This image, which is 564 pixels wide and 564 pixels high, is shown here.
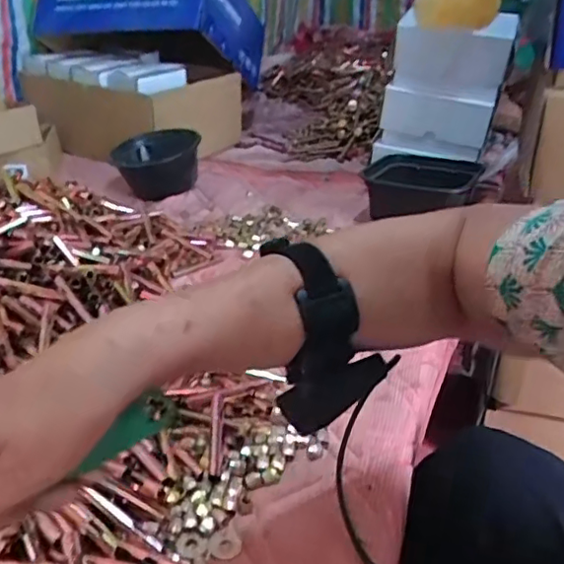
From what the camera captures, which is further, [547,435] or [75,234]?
[547,435]

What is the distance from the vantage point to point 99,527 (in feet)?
1.364

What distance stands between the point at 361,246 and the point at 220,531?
259mm

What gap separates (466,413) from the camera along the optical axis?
3.291ft

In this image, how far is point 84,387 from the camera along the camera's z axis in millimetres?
266

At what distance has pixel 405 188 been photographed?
822 millimetres

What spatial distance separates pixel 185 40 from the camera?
44.68 inches

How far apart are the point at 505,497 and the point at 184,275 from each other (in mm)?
465

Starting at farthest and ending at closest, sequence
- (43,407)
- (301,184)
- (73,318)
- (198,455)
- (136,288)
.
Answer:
(301,184), (136,288), (73,318), (198,455), (43,407)

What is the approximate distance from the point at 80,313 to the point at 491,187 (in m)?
0.804

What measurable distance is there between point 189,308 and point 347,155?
3.215 ft

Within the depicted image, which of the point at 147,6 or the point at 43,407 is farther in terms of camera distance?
the point at 147,6

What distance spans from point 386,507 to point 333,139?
2.981ft

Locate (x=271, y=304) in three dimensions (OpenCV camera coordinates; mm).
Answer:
(-6, 12, 326)

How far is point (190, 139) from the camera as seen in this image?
3.319ft

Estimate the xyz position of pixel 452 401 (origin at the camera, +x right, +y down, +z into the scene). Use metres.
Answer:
(0.291, 0.205, 1.004)

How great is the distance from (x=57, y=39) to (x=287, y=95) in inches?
25.06

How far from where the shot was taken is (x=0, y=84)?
44.48 inches

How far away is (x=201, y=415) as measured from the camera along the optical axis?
0.550m

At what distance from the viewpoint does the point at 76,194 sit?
2.750 feet

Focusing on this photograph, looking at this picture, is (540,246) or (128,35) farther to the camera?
(128,35)

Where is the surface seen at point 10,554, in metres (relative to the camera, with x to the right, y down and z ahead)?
(-0.182, 0.183, 0.394)

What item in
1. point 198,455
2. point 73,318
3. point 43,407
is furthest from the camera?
point 73,318
